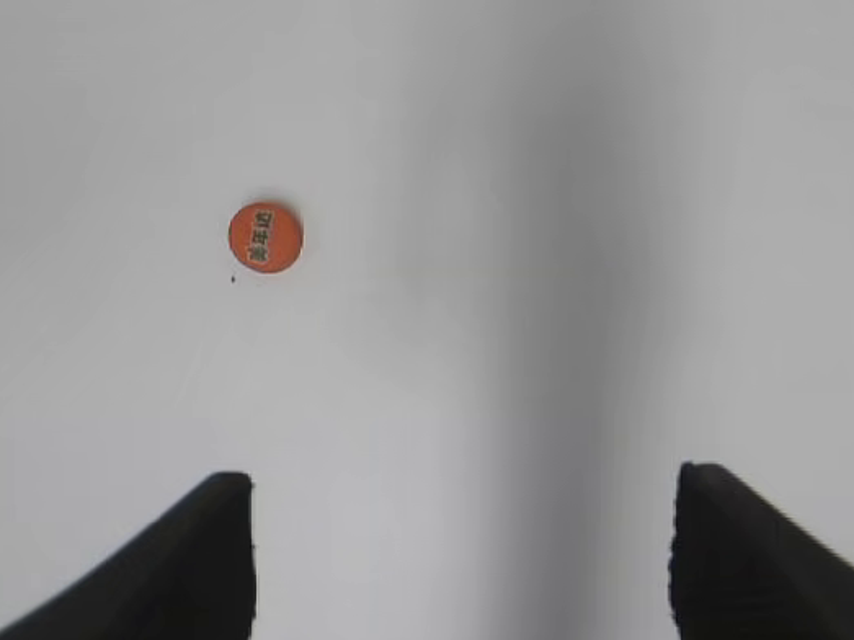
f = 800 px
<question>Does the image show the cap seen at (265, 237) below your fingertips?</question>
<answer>no</answer>
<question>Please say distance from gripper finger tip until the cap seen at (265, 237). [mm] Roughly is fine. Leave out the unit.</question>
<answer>236</answer>
